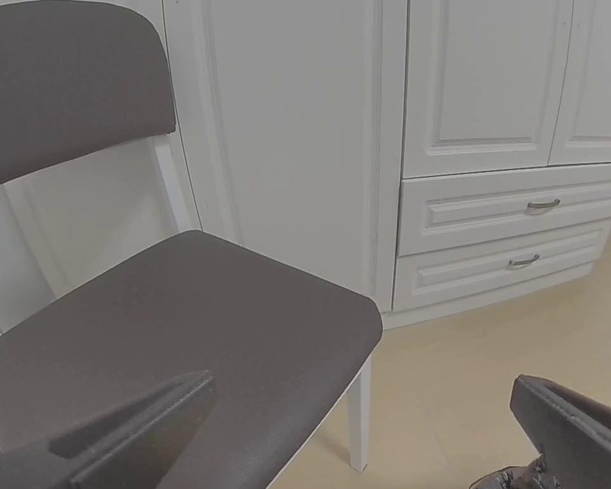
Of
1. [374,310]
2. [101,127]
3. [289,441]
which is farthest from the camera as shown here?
[101,127]

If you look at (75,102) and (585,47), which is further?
(585,47)

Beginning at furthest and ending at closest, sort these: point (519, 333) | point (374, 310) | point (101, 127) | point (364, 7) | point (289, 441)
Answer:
1. point (519, 333)
2. point (364, 7)
3. point (101, 127)
4. point (374, 310)
5. point (289, 441)

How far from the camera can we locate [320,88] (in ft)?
1.703

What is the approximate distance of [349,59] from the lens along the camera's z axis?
497 millimetres

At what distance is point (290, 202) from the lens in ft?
2.066

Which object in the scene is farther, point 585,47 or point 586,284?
point 586,284

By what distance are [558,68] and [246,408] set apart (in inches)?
32.64

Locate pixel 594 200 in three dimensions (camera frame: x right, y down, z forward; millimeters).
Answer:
(820, -114, 710)

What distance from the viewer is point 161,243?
1.655ft

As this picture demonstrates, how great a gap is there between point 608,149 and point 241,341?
1.002 metres

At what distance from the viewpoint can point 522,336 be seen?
0.774 meters

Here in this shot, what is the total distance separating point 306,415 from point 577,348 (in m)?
0.869

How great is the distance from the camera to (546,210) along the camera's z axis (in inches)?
27.72

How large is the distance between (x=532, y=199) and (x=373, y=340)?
632 millimetres

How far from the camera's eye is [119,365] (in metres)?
0.306

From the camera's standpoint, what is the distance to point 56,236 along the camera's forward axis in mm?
603

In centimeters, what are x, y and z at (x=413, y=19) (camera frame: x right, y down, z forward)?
(17.4, -38.5, 46.4)

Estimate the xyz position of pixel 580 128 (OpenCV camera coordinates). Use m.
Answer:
(0.670, -0.283, 0.601)

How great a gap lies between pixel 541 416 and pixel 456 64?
62.3 centimetres

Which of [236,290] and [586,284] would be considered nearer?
[236,290]

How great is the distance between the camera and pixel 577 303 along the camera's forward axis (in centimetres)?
82.4

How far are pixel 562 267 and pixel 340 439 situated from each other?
2.764 feet
